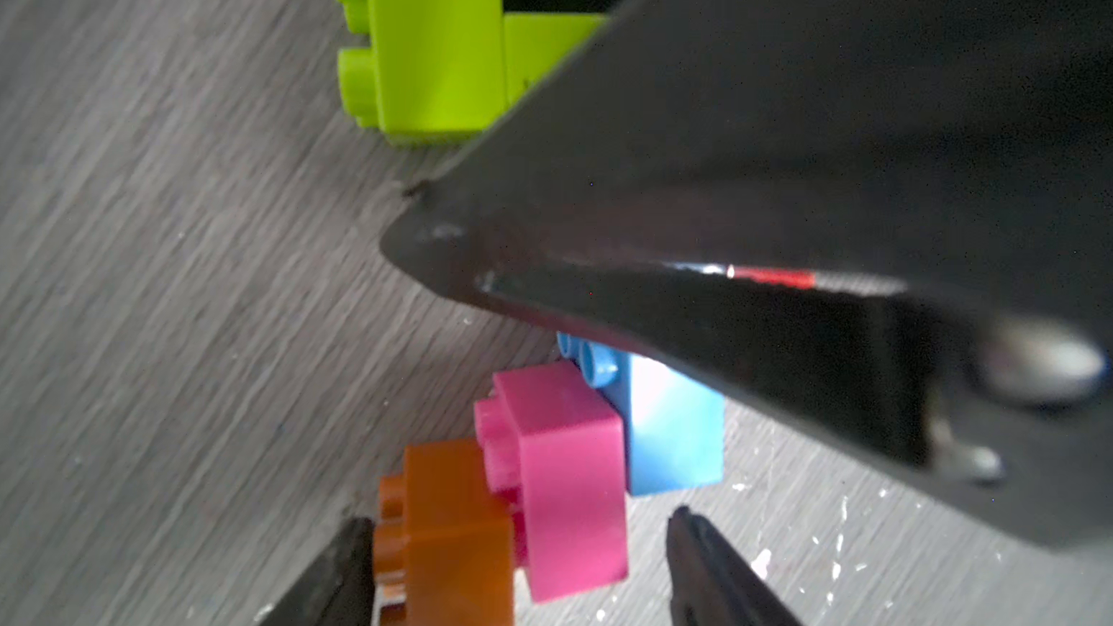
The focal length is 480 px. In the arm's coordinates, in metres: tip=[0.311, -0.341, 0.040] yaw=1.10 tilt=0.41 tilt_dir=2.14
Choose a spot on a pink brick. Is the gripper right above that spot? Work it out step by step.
Pink brick: pixel (562, 478)
Spot straight below the gripper: (514, 549)
Error right in the picture: about 0.006 m
Error up in the picture: about 0.020 m
Picture right, in the arm's axes = (cos(yaw), sin(yaw)) = (cos(1.10), sin(1.10)) = (0.454, 0.891)
Picture up, in the arm's axes = (-sin(yaw), cos(yaw)) = (-0.891, 0.454)
Move = error right * picture right + error up * picture up = 0.006 * (0.454, 0.891) + 0.020 * (-0.891, 0.454) = (-0.015, 0.014) m
New position = tip + move = (0.311, -0.341) + (-0.015, 0.014) = (0.296, -0.327) m
Distance to move = sqrt((-0.015)^2 + 0.014^2) = 0.021 m
Lined up (within 0.02 m)? 0.021 >= 0.02, so no
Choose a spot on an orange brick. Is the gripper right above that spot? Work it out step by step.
Orange brick: pixel (458, 574)
Spot straight below the gripper: (514, 549)
Error right in the picture: about -0.012 m
Error up in the picture: about 0.005 m, after correcting for the viewing angle (in raw pixels, the point is below the landing spot)
Picture right, in the arm's axes = (cos(yaw), sin(yaw)) = (cos(1.10), sin(1.10)) = (0.454, 0.891)
Picture up, in the arm's axes = (-sin(yaw), cos(yaw)) = (-0.891, 0.454)
Move = error right * picture right + error up * picture up = -0.012 * (0.454, 0.891) + 0.005 * (-0.891, 0.454) = (-0.010, -0.008) m
New position = tip + move = (0.311, -0.341) + (-0.010, -0.008) = (0.301, -0.349) m
Distance to move = sqrt((-0.010)^2 + (-0.008)^2) = 0.013 m
Lined up (within 0.02 m)? 0.013 < 0.02, so yes
